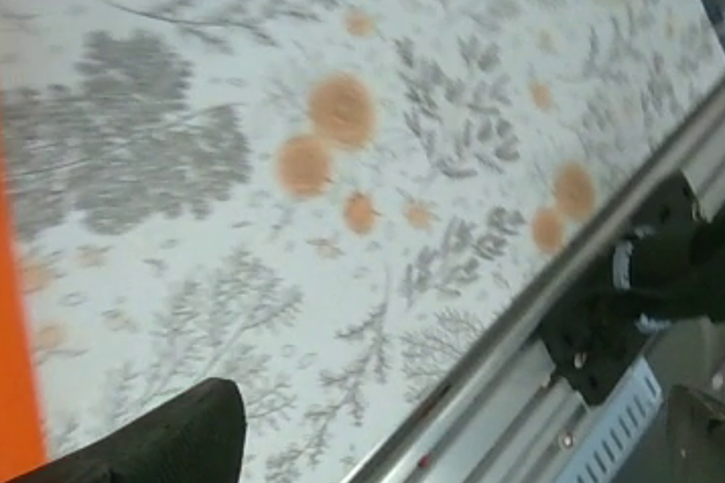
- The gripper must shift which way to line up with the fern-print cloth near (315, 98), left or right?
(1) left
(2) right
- (1) left
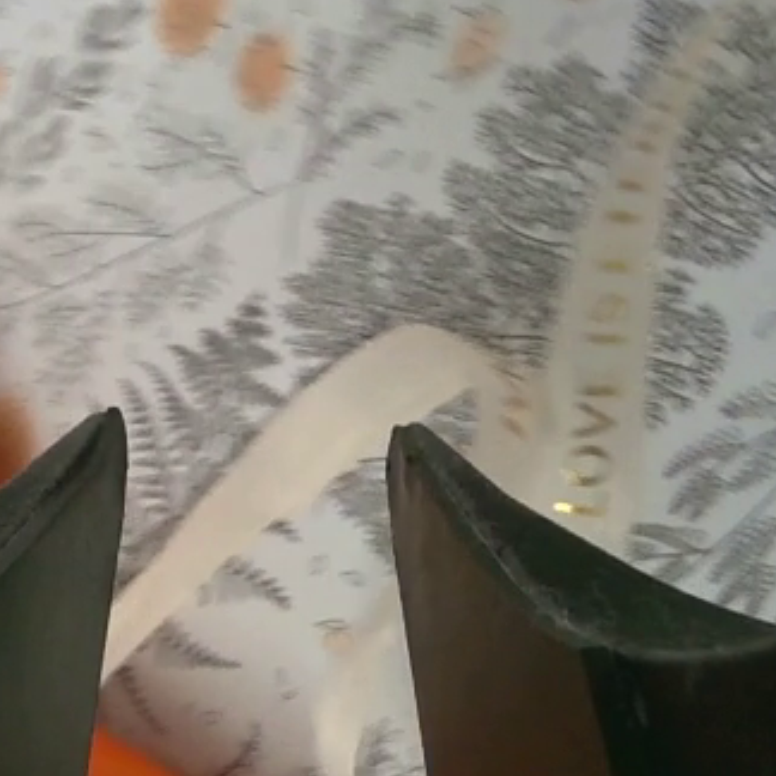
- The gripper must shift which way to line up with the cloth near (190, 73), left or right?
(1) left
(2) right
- (1) left
